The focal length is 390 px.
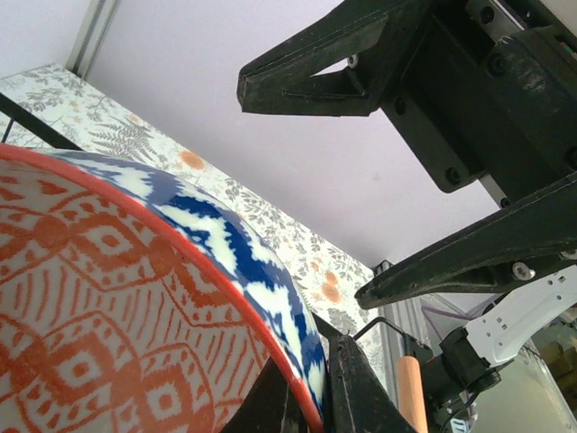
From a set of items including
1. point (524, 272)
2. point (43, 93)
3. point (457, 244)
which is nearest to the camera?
point (457, 244)

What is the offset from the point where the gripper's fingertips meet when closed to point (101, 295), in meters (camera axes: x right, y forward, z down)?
(-0.061, 0.021, -0.011)

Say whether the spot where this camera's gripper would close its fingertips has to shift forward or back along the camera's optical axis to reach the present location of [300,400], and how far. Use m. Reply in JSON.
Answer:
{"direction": "back", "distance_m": 0.032}

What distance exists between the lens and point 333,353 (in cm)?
7.9

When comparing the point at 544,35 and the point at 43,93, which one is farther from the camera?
the point at 43,93

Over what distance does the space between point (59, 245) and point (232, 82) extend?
2.172 feet

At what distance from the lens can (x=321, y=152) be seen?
2.522 feet

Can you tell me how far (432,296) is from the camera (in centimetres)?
84.9

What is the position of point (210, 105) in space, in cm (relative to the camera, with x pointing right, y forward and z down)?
(-14.6, 74.1, -20.7)

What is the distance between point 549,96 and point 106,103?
2.303 ft

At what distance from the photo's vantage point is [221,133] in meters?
0.767

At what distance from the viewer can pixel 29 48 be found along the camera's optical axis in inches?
22.72

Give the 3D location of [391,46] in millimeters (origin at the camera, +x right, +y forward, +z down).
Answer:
(40, 146, -65)

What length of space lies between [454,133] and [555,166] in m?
0.044

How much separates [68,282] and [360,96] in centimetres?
12.8

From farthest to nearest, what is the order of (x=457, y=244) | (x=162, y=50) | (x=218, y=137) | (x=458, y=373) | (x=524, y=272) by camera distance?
(x=218, y=137)
(x=162, y=50)
(x=458, y=373)
(x=524, y=272)
(x=457, y=244)

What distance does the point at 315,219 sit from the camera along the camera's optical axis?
85.0 cm

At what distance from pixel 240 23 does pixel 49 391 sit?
26.18 inches

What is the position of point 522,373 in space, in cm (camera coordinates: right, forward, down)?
(56.1, 90.1, 37.7)

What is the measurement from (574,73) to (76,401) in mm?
179

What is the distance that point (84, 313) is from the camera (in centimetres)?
11.7

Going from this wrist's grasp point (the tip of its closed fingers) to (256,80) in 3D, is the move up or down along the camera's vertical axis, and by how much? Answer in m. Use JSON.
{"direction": "up", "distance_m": 0.076}

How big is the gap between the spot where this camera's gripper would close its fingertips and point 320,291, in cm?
57.8

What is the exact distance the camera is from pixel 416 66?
0.161 m

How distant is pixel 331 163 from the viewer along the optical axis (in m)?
0.779

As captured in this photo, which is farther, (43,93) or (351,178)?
(351,178)

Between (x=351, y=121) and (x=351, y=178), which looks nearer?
(x=351, y=121)
